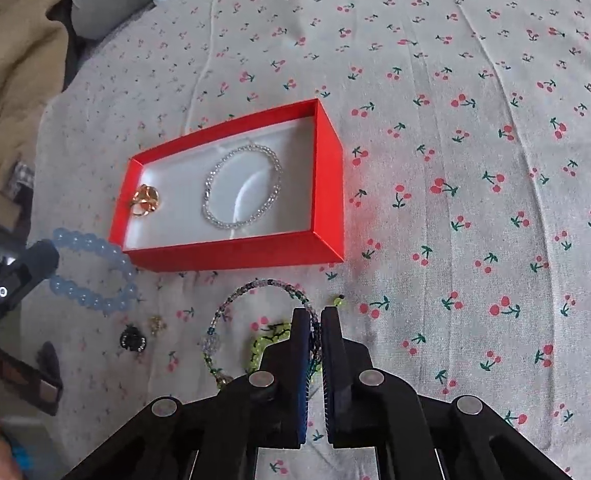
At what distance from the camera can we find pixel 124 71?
0.400 m

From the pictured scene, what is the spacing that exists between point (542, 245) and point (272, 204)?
0.172m

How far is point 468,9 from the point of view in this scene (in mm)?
215

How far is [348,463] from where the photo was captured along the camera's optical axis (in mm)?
152

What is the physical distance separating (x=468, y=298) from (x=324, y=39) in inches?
10.49

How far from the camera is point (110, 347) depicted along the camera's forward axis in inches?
10.51

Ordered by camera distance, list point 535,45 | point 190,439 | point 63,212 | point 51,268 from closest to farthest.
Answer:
point 190,439
point 51,268
point 535,45
point 63,212

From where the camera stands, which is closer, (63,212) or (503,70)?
(503,70)

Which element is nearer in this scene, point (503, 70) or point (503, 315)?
point (503, 315)

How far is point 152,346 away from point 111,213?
16.8 centimetres

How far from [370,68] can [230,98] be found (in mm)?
140

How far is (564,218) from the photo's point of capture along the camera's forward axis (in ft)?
0.470

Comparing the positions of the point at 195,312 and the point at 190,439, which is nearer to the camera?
the point at 190,439

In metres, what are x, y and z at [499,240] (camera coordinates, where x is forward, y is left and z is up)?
(0.160, -0.122, 0.000)

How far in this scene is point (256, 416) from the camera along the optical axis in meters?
0.069

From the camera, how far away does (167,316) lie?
0.248 metres

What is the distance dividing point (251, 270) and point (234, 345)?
56 mm

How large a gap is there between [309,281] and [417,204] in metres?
0.086

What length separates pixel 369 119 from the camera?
225 mm

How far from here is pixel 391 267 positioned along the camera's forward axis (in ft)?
0.603

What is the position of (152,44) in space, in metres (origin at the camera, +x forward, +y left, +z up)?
(0.378, 0.224, 0.296)

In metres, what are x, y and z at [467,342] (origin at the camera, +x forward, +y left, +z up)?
(0.153, -0.097, -0.059)

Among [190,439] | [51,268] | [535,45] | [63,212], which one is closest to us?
[190,439]
